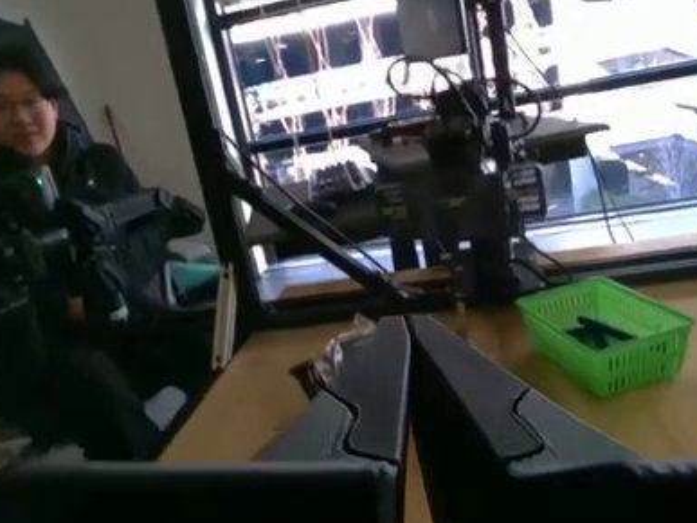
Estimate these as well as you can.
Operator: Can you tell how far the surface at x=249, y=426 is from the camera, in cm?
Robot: 61.5 cm.
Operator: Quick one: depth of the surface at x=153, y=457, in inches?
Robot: 23.5 in.
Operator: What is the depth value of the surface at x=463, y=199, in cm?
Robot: 61.5 cm.
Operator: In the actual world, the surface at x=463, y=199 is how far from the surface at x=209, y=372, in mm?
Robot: 393 mm.
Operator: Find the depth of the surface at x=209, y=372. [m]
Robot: 0.758 m.
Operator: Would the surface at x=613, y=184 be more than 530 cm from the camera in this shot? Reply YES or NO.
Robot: NO.
